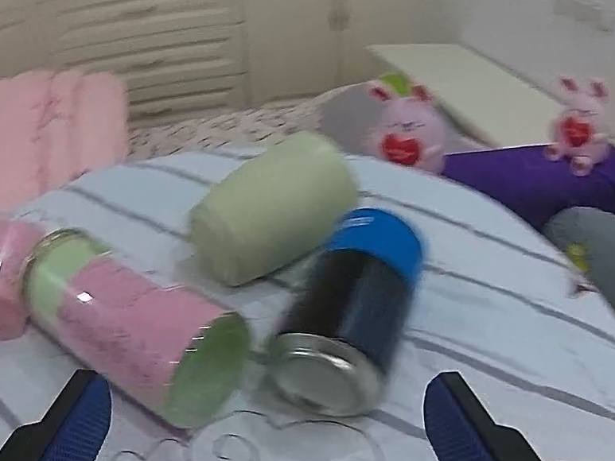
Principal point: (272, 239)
Query: Relative to the camera, what is the 3D location of the pale green roll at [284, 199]? Give three values in metres along the axes x right, y down, z forward.
Result: (0.013, -0.034, 0.317)
